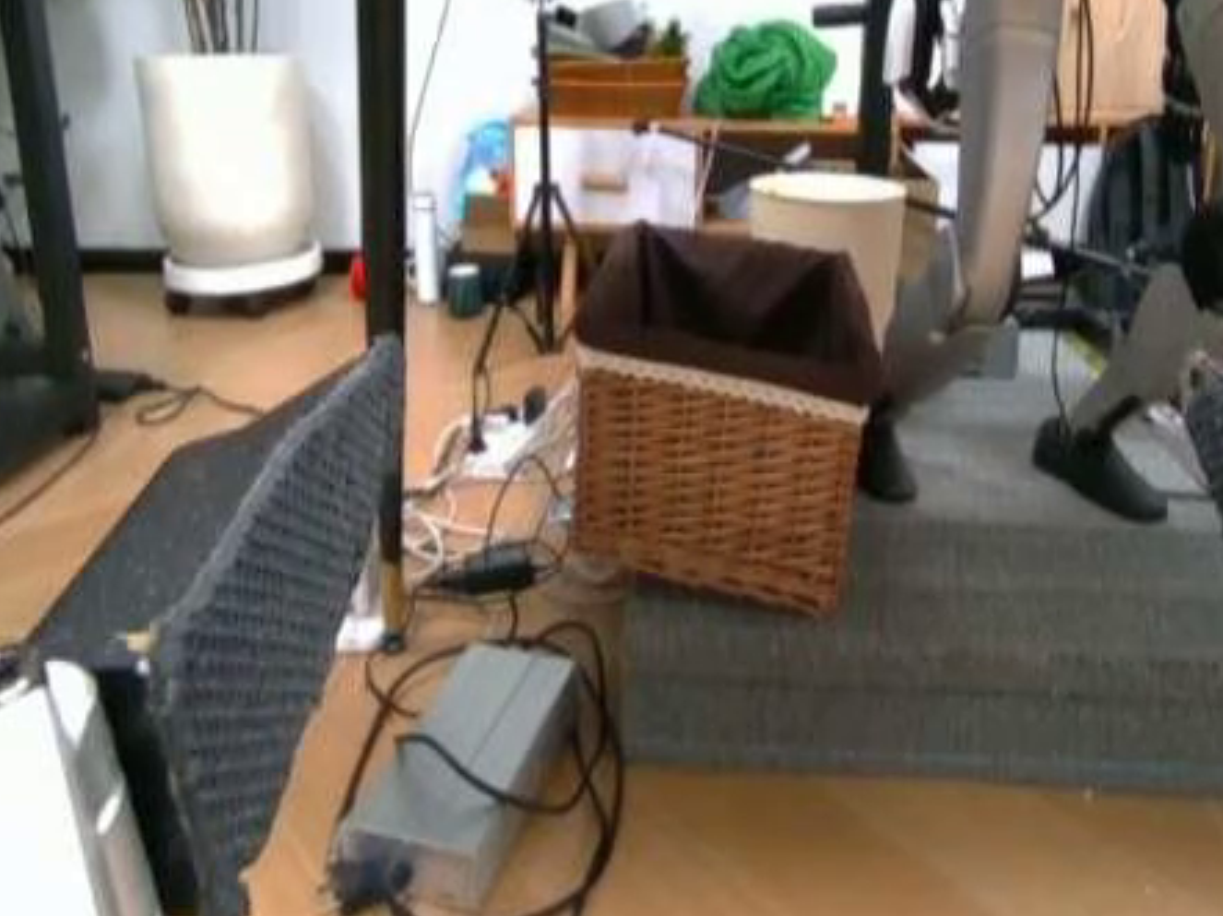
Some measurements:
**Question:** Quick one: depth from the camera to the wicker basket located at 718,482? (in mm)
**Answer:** 939

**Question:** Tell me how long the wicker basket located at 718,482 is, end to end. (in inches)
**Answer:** 11.3

